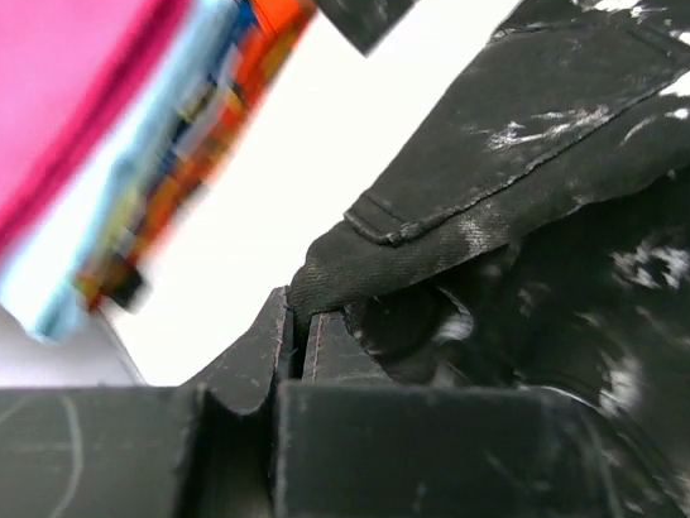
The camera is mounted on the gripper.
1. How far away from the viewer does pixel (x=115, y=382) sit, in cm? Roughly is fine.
Around 53 cm
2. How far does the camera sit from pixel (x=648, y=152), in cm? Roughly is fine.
Around 22 cm
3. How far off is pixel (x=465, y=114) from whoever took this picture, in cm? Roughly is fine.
Around 25 cm
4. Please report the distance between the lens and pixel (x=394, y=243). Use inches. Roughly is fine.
Around 7 in
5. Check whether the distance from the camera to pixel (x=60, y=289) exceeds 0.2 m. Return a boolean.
True
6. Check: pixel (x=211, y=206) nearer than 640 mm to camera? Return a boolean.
True
